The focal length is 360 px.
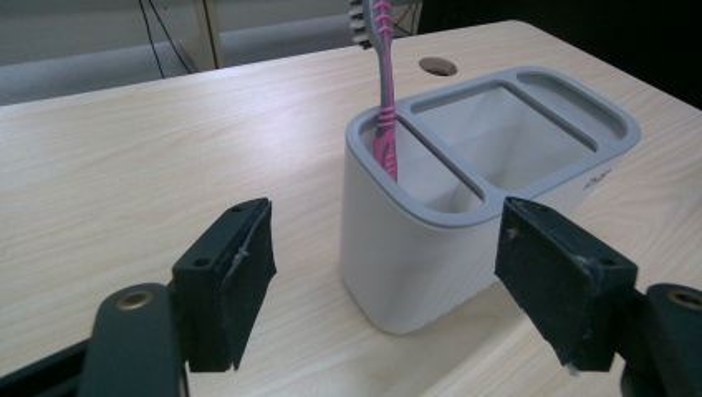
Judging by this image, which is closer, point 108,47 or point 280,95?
point 280,95

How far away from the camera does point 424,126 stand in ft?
0.56

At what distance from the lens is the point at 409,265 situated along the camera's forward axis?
0.16m

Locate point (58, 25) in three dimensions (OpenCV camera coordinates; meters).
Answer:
(-0.871, -0.516, 1.063)

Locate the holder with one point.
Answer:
(462, 224)

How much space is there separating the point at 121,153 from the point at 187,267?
283 millimetres

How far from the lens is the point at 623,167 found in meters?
0.34

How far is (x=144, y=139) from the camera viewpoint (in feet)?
1.01

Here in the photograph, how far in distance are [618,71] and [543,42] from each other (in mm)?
108

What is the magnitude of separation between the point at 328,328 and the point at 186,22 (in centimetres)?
135.8

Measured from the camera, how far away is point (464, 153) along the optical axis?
0.24m

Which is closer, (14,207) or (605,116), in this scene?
(605,116)

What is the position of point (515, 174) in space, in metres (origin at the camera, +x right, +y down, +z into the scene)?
(0.121, -0.018, 0.264)

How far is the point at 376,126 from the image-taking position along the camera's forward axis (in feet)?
0.57

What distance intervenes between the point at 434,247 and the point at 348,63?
1.118 ft

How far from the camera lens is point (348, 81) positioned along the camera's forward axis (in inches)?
15.83

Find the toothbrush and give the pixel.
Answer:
(386,100)

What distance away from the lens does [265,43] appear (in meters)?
1.61

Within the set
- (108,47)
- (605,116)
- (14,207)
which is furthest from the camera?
(108,47)
